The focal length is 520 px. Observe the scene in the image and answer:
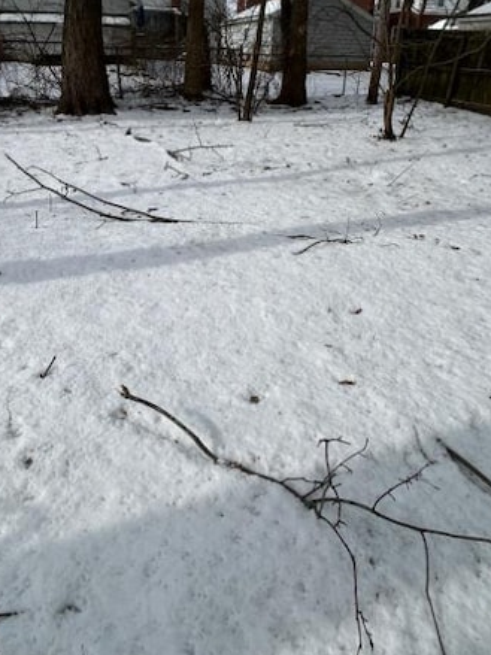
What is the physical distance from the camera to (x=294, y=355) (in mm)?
2530

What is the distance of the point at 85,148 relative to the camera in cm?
604

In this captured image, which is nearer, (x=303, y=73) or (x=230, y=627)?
(x=230, y=627)

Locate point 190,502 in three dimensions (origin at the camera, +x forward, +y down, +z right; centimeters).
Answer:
(184, 54, -18)

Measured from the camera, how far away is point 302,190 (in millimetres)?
4740

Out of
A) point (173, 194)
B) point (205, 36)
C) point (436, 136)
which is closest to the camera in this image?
point (173, 194)

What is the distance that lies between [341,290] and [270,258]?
55 cm

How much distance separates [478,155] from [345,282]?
4315 millimetres

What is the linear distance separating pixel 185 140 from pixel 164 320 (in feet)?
14.8

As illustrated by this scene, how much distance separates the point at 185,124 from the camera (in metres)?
7.75

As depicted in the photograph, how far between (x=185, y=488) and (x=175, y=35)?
13.9 meters

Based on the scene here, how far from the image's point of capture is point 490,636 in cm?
156

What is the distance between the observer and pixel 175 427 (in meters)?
2.11

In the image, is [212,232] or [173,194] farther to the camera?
[173,194]

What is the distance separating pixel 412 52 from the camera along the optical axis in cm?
1091

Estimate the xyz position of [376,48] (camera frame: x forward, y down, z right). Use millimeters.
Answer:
(8995, -5186, 2457)

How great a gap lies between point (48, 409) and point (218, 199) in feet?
9.04

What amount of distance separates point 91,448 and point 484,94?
10012mm

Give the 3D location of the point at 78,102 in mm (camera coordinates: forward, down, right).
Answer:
(8306, -3891, -2892)

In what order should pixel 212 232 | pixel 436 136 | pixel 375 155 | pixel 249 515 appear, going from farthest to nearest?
1. pixel 436 136
2. pixel 375 155
3. pixel 212 232
4. pixel 249 515

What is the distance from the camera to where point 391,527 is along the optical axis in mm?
1807

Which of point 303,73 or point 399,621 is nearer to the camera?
point 399,621

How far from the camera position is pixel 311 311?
2866mm
